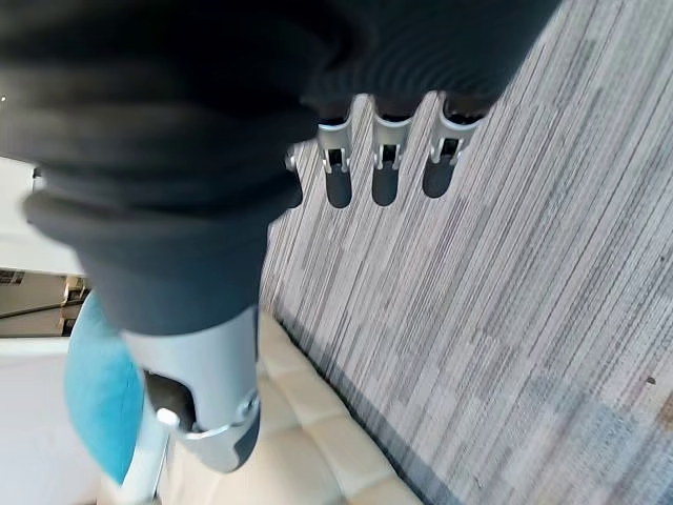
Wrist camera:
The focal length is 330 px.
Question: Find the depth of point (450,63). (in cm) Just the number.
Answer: 6.0

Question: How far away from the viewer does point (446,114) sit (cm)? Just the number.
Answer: 11.7

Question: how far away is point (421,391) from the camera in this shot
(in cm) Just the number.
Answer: 71.3

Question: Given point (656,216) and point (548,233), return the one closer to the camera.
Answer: point (656,216)

